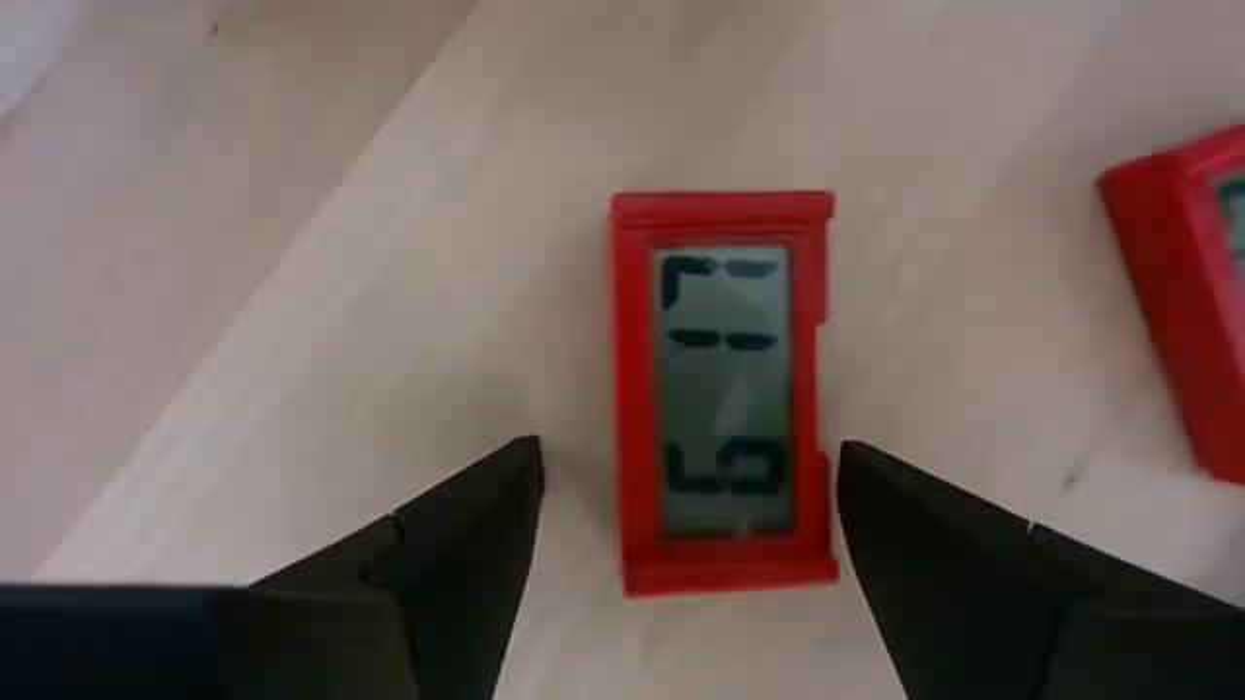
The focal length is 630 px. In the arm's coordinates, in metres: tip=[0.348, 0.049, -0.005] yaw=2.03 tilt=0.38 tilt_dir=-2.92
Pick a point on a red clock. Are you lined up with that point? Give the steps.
Red clock: pixel (724, 391)
Spot straight below the gripper: (686, 466)
Offset right in the picture ~ 0.004 m
Offset up in the picture ~ 0.013 m
Picture right, in the arm's axes = (cos(yaw), sin(yaw)) = (cos(2.03), sin(2.03)) = (-0.443, 0.896)
Picture up, in the arm's axes = (-sin(yaw), cos(yaw)) = (-0.896, -0.443)
Move = offset right * picture right + offset up * picture up = 0.004 * (-0.443, 0.896) + 0.013 * (-0.896, -0.443) = (-0.013, -0.002) m
Goal = tip + move = (0.348, 0.049) + (-0.013, -0.002) = (0.335, 0.047) m
Length of the move = sqrt((-0.013)**2 + (-0.002)**2) = 0.013 m
Lined up (within 0.02 m)? 0.013 < 0.02, so yes
